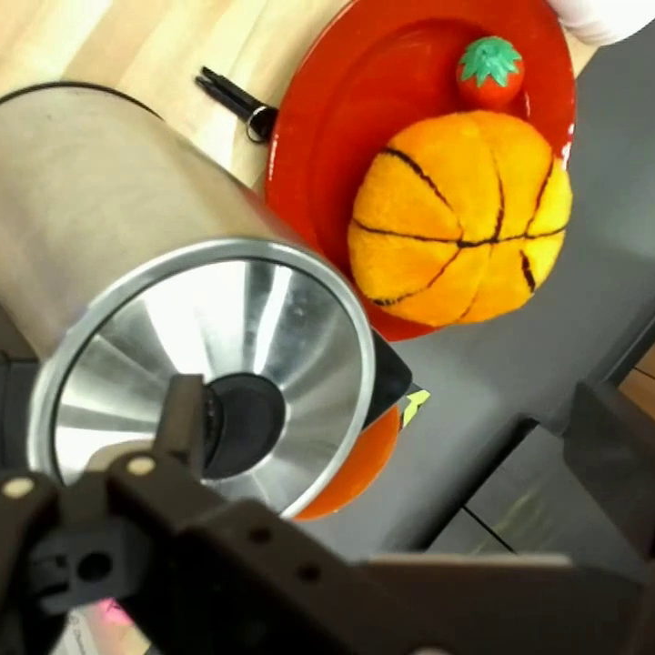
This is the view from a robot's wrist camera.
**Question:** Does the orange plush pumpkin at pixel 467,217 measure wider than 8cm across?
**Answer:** Yes.

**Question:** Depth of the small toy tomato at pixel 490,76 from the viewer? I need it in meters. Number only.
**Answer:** 0.435

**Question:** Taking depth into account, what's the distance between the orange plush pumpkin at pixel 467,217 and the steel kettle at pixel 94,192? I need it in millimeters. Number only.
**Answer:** 246

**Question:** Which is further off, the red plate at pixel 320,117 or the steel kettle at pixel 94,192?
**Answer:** red plate

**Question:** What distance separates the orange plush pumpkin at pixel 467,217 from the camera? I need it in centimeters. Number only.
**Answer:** 39.3

